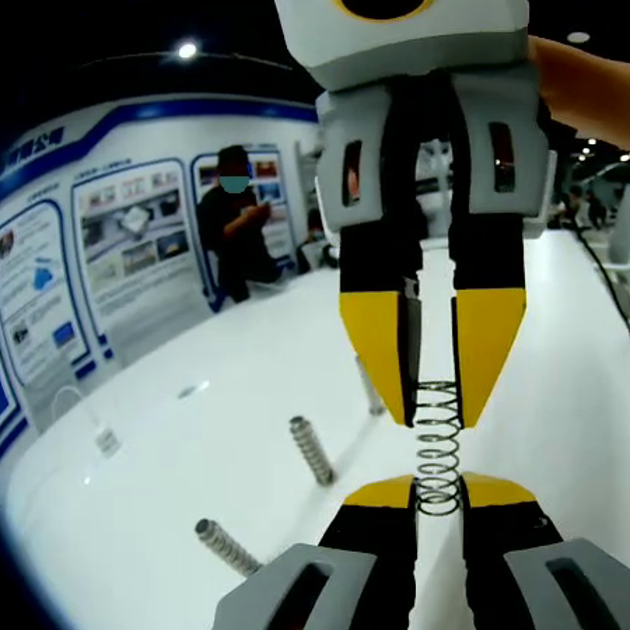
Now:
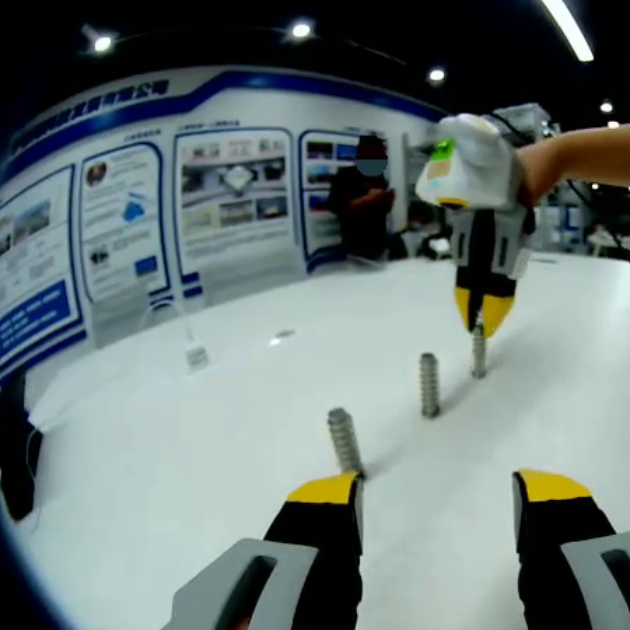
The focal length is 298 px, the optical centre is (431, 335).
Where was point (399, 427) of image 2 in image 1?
[295, 503]
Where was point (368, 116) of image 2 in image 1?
[258, 130]
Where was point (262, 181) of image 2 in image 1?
[159, 218]
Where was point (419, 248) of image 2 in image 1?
[321, 258]
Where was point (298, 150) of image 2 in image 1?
[191, 178]
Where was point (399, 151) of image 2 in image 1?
[292, 161]
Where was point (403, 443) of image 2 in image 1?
[301, 524]
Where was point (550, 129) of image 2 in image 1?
hidden
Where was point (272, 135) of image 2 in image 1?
[164, 167]
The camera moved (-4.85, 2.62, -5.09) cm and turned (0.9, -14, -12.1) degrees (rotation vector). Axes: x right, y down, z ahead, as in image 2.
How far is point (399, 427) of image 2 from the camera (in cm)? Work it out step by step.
Same point in image 1: (295, 503)
Lens distortion: too large to triangulate
Depth by eye: about 23.9 cm
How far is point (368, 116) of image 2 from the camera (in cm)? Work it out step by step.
Same point in image 1: (258, 130)
Lens distortion: too large to triangulate
Depth by eye: about 221.5 cm
